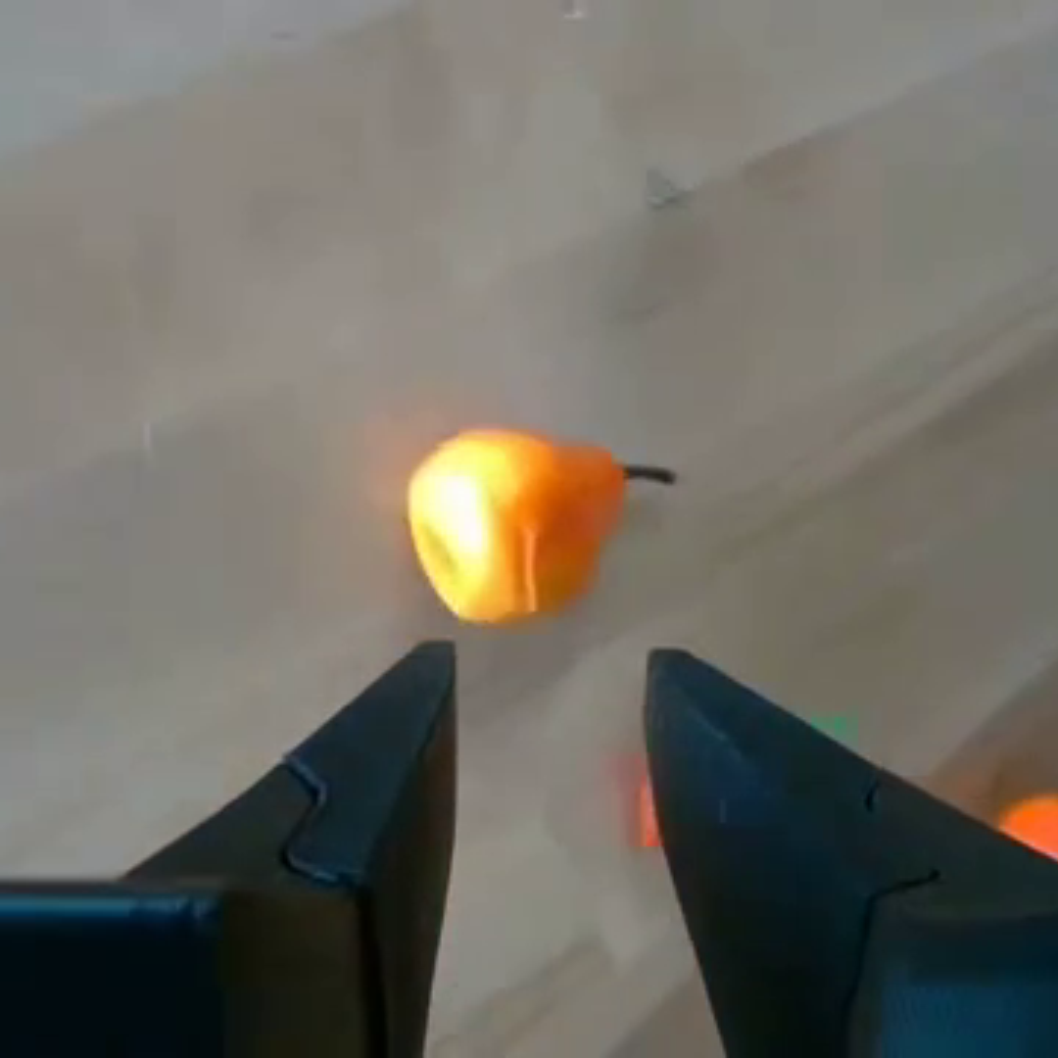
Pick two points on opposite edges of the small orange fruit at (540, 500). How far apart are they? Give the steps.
Real size: about 2.7 cm
Edges: (540, 436), (540, 612)
Apparent size = 612 - 436 = 176 px
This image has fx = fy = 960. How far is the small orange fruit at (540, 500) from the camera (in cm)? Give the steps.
Depth = focal length * real size / apparent size = 960 * 2.7 / 176 = 14.7 cm
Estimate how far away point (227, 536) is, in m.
0.15
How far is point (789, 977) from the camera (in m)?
0.07
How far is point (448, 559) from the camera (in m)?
0.15
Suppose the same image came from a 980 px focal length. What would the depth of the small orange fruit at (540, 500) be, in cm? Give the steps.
Depth = focal length * real size / apparent size = 980 * 2.7 / 176 = 15.0 cm
